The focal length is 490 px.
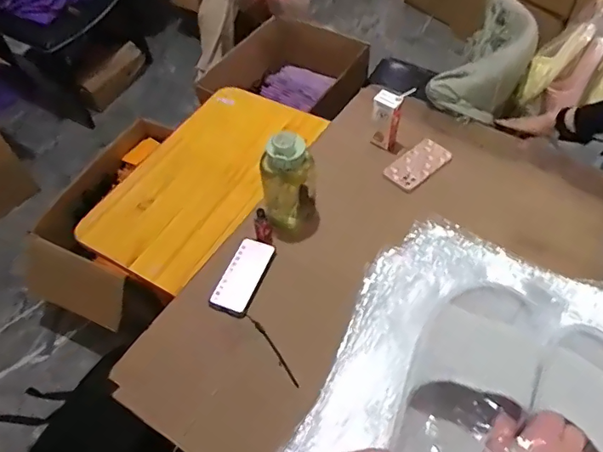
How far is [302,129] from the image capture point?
50.90 inches

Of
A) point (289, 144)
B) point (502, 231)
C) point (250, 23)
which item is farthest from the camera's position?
point (250, 23)

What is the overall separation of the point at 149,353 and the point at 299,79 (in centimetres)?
128.3

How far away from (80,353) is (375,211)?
3.607 ft

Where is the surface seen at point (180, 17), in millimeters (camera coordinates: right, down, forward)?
(-630, -1089, 2537)

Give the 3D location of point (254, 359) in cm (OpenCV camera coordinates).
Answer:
(-8.4, 24.0, 87.3)

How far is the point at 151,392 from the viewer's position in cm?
83.4

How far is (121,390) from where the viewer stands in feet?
2.715

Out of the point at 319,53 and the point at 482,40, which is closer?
the point at 482,40

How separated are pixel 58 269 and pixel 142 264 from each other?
32.10 inches

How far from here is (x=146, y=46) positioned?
2.499 m

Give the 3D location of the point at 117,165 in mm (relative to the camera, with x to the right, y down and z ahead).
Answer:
(-642, -213, 1700)

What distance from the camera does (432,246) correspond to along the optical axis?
0.664 m

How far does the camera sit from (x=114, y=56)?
2.270m

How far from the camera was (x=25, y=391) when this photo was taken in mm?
1571

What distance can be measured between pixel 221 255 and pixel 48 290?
1015mm

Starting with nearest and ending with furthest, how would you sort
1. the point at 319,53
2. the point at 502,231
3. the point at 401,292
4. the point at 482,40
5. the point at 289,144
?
the point at 401,292 → the point at 289,144 → the point at 502,231 → the point at 482,40 → the point at 319,53

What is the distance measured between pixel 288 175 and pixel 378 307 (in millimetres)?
395

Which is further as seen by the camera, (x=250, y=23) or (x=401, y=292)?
(x=250, y=23)

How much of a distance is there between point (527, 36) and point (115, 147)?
1.308 metres

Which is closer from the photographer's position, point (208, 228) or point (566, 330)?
point (566, 330)

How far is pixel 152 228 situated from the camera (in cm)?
107.5

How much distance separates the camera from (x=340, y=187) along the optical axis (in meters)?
1.299
